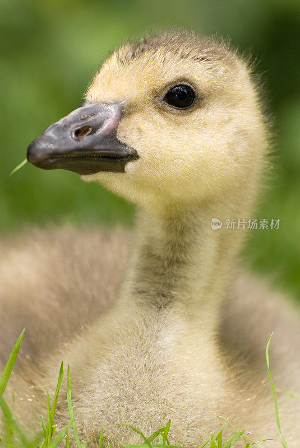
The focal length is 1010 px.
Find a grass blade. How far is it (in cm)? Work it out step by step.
Location: (56, 393)
Opposite edges: (51, 424), (63, 362)
Span in the image = sqrt((63 - 51)^2 + (424 - 362)^2) = 63 px
Real span: about 1.3 cm
Distance from the camera = focal length * real span / span in the image = 1010 * 1.3 / 63 = 20.8 cm
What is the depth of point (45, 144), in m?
0.209
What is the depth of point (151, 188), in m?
0.224
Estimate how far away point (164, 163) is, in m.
0.220
